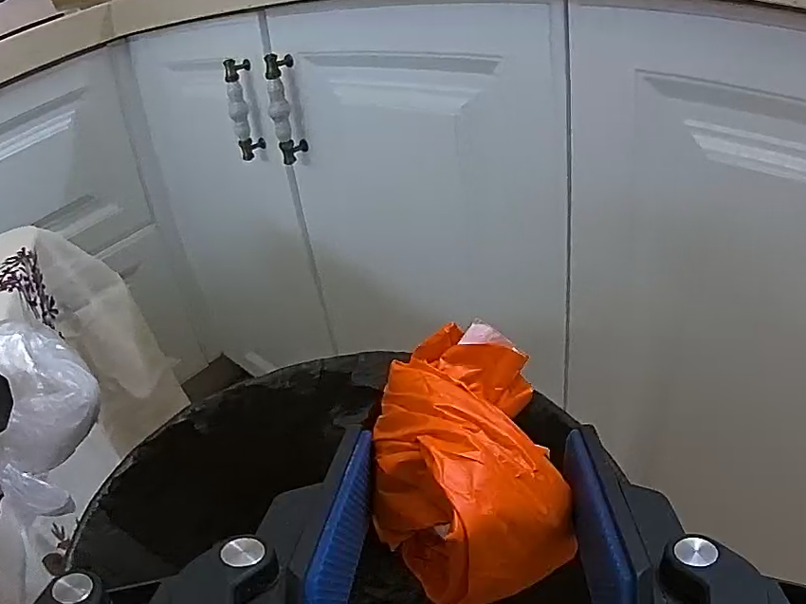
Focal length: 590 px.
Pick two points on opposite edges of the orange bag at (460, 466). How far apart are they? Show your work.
Actual size: about 3.1 cm
Opposite edges: (375, 494), (534, 442)
Size in the image = sqrt((534 - 375)^2 + (494 - 442)^2) = 167 px
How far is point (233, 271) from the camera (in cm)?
84.0
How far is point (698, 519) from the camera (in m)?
0.487
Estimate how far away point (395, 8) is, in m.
0.416
